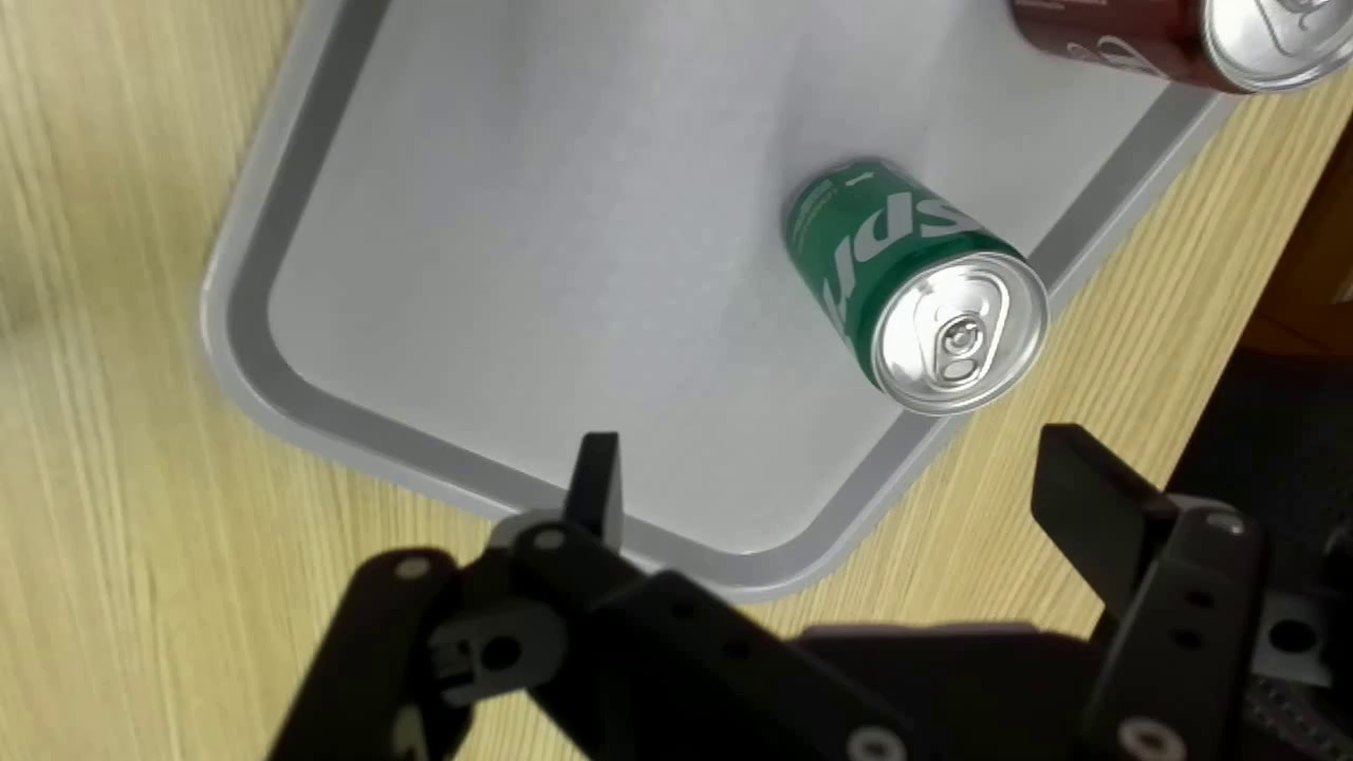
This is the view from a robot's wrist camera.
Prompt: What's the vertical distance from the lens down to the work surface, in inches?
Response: 11.8 inches

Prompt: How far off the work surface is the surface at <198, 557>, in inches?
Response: 0.0 inches

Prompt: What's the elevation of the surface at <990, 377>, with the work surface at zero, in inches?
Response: 4.2 inches

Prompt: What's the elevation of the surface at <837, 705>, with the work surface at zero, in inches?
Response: 9.9 inches

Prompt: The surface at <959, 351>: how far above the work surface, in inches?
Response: 4.2 inches

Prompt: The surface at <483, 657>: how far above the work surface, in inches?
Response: 8.9 inches

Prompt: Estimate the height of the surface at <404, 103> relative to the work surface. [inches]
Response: 0.0 inches

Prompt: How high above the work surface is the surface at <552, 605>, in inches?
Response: 8.7 inches

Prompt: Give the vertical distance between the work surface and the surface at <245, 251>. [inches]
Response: 0.6 inches

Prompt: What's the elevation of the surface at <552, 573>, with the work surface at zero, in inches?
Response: 8.6 inches

